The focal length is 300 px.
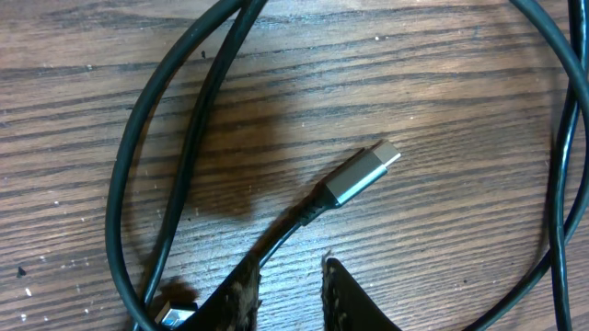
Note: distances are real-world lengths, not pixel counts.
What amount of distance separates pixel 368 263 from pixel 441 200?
0.040 m

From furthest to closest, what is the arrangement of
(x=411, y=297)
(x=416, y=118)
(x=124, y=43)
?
(x=411, y=297) > (x=416, y=118) > (x=124, y=43)

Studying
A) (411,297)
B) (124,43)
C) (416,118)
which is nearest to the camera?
(124,43)

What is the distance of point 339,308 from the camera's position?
6.6 centimetres

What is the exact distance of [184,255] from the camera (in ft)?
0.363

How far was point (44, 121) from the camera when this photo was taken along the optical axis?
91mm

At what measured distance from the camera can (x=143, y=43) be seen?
9.0 centimetres

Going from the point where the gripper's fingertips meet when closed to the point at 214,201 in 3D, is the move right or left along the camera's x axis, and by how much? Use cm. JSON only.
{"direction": "left", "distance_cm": 2.8}

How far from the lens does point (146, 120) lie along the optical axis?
0.314 ft

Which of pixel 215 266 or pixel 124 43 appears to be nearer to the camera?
pixel 124 43

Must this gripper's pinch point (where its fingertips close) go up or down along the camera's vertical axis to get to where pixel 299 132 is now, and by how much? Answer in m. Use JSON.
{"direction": "up", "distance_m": 0.045}

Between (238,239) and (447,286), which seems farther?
(447,286)

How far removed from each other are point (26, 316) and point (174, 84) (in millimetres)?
100

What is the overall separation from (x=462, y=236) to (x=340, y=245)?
5.6 cm

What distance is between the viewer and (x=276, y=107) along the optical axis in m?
0.102

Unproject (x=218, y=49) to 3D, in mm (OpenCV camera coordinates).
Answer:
(-24, -37, 94)

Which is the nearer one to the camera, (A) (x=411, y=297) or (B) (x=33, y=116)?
(B) (x=33, y=116)

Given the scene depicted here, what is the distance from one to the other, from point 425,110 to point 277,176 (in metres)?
0.060

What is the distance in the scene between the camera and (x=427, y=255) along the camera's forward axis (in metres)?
0.130

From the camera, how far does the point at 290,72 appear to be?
0.325ft

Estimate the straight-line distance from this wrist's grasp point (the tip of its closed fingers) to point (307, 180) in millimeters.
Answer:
33

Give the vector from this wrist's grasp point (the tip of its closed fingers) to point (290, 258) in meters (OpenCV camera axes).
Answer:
(-0.001, 0.003, 0.023)

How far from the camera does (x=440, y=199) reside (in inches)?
4.84

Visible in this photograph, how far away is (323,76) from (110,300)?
11.3cm

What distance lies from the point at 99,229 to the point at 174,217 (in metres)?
0.026

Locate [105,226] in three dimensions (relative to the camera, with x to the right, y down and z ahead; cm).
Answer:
(-6.3, 2.0, 9.8)

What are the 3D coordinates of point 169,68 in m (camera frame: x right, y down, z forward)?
(-0.038, -0.030, 0.091)
